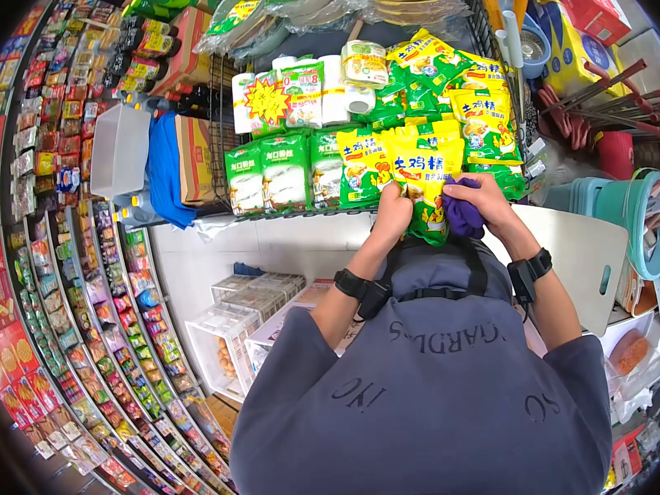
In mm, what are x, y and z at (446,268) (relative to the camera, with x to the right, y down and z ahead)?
(190, 34, 382)

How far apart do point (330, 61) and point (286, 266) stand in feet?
3.993

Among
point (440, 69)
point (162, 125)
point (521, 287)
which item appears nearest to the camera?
point (521, 287)

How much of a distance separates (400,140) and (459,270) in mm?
238

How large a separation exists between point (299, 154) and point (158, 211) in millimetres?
514

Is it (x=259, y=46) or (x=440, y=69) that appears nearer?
(x=440, y=69)

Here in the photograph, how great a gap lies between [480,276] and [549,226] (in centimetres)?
58.7

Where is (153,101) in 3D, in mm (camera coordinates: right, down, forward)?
(-672, -550, 666)

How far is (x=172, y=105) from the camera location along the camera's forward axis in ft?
2.341

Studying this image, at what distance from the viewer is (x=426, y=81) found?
44.5 cm

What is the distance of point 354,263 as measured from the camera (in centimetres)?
41.5

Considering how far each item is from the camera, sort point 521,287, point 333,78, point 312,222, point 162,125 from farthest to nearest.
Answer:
point 312,222
point 162,125
point 333,78
point 521,287

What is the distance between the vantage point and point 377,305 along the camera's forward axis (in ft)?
1.302

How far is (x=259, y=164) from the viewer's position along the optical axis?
0.644 m

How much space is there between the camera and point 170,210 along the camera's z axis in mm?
679

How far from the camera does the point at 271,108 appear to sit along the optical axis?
1.963ft

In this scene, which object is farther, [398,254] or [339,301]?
[398,254]

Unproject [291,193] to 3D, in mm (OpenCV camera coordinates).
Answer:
(-99, -139, 636)

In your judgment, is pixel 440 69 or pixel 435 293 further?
pixel 440 69

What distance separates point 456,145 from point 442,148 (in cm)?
3.1

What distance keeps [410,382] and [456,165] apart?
1.129 ft

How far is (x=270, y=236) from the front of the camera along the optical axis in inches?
60.43

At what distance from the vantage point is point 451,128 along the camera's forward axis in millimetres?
473
